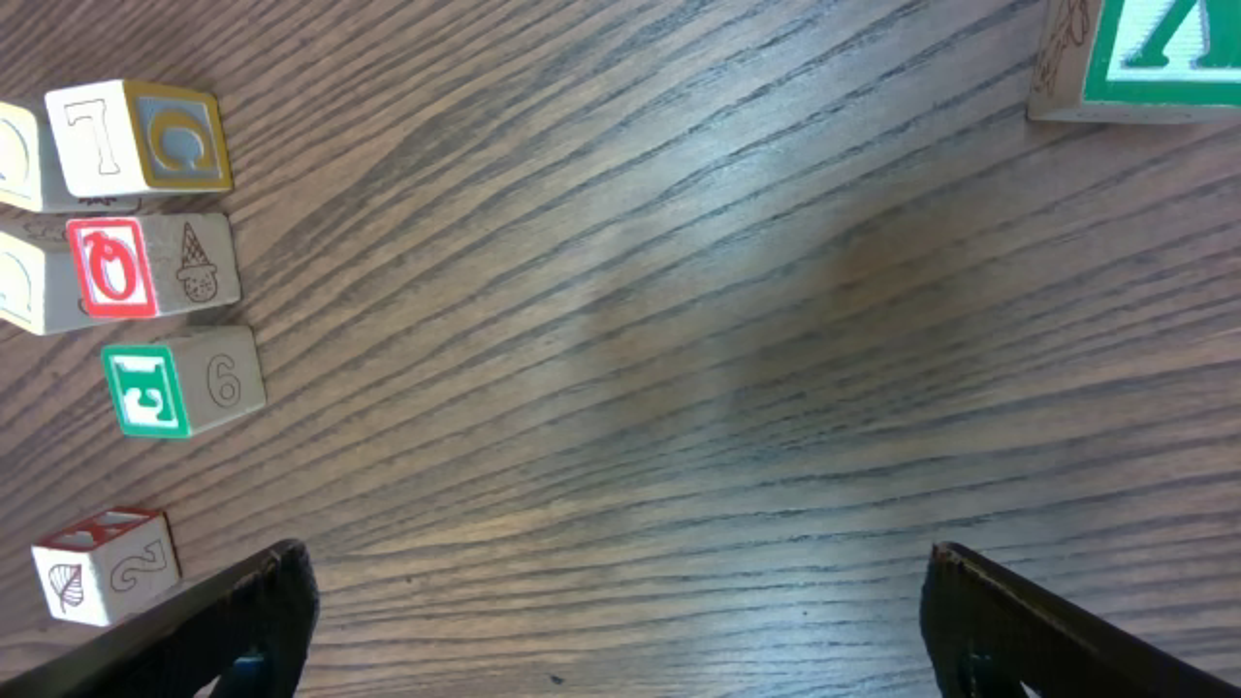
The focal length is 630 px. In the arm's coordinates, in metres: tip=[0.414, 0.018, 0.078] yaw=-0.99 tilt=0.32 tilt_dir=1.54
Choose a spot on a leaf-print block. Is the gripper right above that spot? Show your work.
Leaf-print block: at (105, 561)
Where the gripper would land: (696, 399)
Gap right in the picture ≈ -0.209 m
Gap up in the picture ≈ -0.074 m
Picture right, in the arm's axes = (cos(yaw), sin(yaw)) = (cos(-0.99), sin(-0.99)) = (0.549, -0.836)
Picture up, in the arm's axes = (-sin(yaw), cos(yaw)) = (0.836, 0.549)
Move = gap right × picture right + gap up × picture up = -0.209 × (0.549, -0.836) + (-0.074) × (0.836, 0.549) = (-0.177, 0.134) m
New position = tip + move = (0.414, 0.018) + (-0.177, 0.134) = (0.237, 0.152) m
Length of the move = √((-0.177)² + 0.134²) = 0.222 m
Lined up (within 0.02 m)? 0.222 ≥ 0.02, so no
